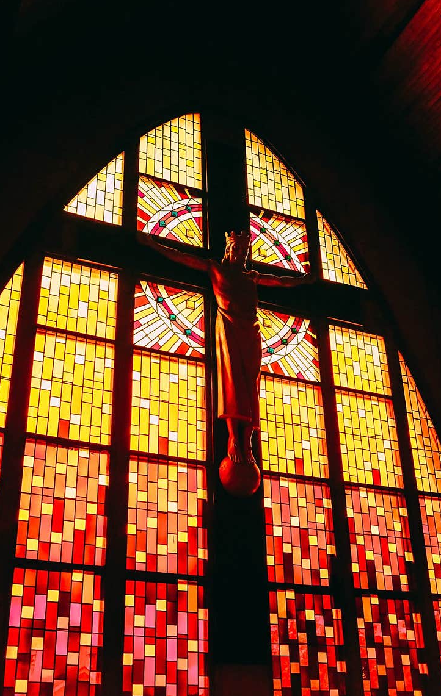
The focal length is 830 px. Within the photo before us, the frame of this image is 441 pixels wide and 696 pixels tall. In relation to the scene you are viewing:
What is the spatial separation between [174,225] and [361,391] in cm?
204

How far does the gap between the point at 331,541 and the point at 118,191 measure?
3.20m

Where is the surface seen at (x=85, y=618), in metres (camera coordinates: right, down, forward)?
(-0.81, 1.62, 4.94)

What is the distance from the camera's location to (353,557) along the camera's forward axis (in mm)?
5930

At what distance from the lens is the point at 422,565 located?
6.07m

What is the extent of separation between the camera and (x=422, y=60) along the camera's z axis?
7081 millimetres

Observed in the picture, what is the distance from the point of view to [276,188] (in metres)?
7.45

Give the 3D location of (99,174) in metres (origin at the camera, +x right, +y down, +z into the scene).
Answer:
(-0.97, -1.39, 6.63)

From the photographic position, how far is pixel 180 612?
17.0 feet

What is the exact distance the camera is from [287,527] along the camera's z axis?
5.81 m

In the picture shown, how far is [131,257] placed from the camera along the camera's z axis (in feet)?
20.4

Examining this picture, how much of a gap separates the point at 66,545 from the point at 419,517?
2747mm

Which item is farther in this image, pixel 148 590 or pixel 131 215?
pixel 131 215

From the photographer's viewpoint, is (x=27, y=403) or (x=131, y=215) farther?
(x=131, y=215)

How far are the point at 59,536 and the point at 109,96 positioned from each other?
3746 millimetres

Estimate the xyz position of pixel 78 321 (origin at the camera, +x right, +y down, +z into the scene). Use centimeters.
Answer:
(-101, -19, 589)

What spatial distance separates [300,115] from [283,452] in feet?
11.4

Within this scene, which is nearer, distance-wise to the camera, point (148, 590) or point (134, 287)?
point (148, 590)

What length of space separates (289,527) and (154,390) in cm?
136

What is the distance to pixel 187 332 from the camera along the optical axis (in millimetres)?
6283

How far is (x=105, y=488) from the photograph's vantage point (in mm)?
5397
